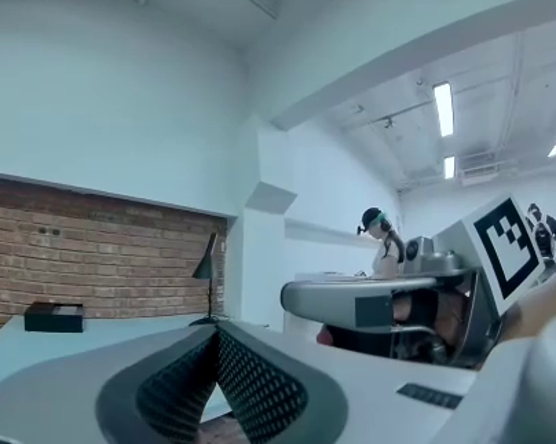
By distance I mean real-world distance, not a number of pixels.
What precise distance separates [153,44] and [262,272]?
1756mm

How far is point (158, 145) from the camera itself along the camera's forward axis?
97.3 cm

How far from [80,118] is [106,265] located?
2.542ft

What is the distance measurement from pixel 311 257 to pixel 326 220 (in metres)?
0.456

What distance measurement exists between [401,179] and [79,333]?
617.9 centimetres

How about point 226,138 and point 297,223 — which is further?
point 297,223

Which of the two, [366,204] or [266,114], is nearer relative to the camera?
[266,114]

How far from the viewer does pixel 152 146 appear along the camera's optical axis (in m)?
0.940

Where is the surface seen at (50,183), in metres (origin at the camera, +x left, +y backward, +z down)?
(0.973, -0.549, -0.179)

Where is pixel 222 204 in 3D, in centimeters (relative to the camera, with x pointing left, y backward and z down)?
(34.4, -126.1, -11.4)

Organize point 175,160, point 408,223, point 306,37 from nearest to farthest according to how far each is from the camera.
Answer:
point 175,160 → point 306,37 → point 408,223

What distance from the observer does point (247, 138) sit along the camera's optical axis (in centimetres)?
136.4

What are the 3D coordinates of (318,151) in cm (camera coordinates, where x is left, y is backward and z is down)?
(-50.3, -248.1, -82.9)

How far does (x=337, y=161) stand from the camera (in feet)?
9.368

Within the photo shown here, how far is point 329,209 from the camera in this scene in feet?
8.039

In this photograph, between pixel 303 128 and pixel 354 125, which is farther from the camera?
pixel 354 125

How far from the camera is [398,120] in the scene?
2867 mm

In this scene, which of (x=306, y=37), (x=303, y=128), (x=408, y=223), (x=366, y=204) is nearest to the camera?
(x=306, y=37)

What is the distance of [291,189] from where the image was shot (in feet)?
4.791

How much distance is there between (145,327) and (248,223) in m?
0.857

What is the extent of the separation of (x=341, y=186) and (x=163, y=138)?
2.349 metres

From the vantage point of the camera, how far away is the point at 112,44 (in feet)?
2.475

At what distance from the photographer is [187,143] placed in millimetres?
1120
